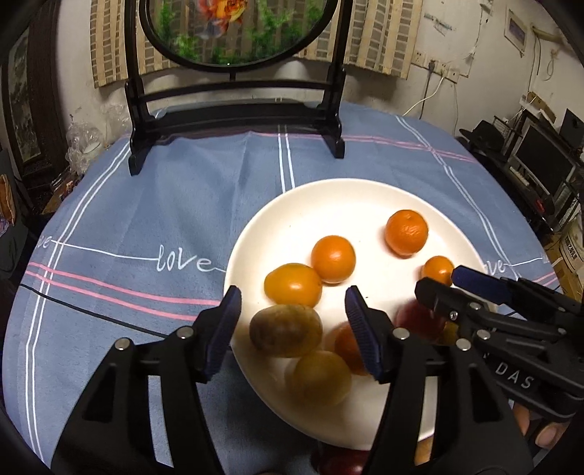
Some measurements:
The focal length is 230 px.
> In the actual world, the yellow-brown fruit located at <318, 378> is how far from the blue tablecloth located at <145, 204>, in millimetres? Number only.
260
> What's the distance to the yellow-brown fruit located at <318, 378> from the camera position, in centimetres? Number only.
10.7
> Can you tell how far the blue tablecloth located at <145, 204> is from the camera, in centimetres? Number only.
23.3
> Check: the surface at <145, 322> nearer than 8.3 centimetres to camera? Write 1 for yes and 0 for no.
0
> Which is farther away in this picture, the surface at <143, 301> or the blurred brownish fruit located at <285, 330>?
surface at <143, 301>
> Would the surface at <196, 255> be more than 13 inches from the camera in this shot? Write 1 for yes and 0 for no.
0
